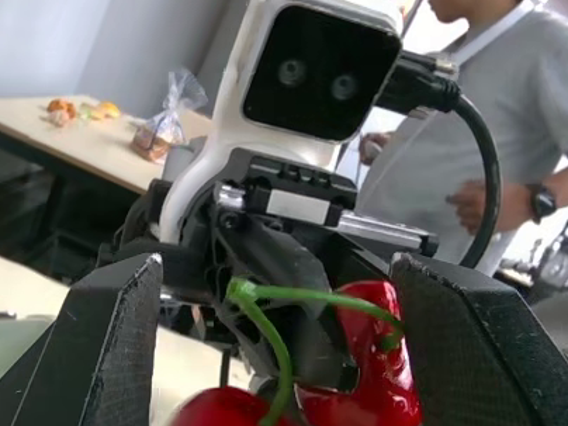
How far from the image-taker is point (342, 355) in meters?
0.10

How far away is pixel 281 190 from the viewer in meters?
0.17

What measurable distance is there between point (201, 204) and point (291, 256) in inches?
2.16

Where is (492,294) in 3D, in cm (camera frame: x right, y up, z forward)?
(2.8, -1.1, 7.8)

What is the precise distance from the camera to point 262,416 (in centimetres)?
10.7

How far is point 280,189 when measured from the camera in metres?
0.17

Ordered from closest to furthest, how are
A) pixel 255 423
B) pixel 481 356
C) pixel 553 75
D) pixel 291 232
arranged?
pixel 481 356 < pixel 255 423 < pixel 291 232 < pixel 553 75

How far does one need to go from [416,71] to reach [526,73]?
94.7 cm

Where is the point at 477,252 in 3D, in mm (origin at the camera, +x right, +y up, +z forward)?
(72, -15, 215)

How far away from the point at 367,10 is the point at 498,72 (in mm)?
970

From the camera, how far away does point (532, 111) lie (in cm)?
103.6

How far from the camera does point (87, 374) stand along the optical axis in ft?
0.20

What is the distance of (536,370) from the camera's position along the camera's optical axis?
66 mm

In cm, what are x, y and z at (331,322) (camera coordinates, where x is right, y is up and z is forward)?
(0.9, -2.1, 10.5)

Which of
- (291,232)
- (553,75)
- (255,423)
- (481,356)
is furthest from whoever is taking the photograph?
(553,75)

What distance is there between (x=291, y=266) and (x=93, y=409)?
0.228 ft

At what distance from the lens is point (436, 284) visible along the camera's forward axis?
0.09 meters

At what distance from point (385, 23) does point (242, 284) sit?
0.341 ft

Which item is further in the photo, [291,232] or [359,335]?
[291,232]

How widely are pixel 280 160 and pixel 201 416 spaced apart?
0.09m

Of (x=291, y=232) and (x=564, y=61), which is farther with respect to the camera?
(x=564, y=61)

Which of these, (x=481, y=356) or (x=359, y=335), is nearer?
(x=481, y=356)

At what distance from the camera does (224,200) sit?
16.6 cm
